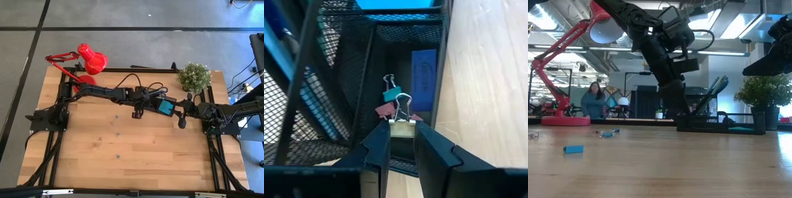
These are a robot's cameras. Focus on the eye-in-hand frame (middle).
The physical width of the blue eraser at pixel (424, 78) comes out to 2 cm.
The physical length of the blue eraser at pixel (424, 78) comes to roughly 5 cm.
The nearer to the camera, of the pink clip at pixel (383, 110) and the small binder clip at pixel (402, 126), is the small binder clip.
